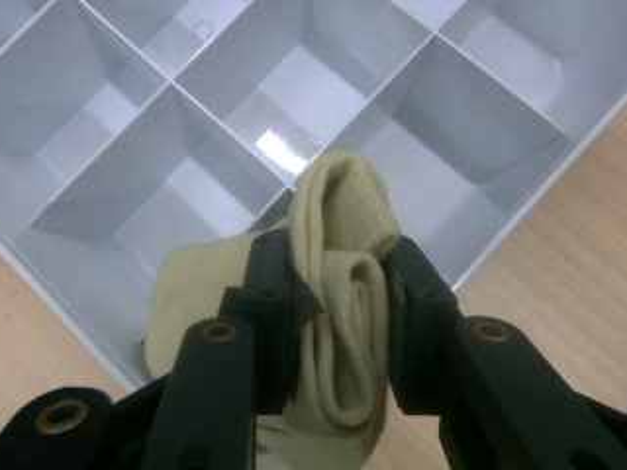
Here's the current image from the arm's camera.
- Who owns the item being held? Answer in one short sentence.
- I can't tell who owns it from the photo.
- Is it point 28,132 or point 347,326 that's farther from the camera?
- Point 28,132 lies farther out.
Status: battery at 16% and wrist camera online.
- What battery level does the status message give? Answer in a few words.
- 16%
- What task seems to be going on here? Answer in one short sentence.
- The gripper seems to be putting a folded sock into a divided tray, or taking it out.
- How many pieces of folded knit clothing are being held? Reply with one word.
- One
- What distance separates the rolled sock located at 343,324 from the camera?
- I'd estimate 83 mm.
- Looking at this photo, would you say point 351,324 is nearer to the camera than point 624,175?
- Yes
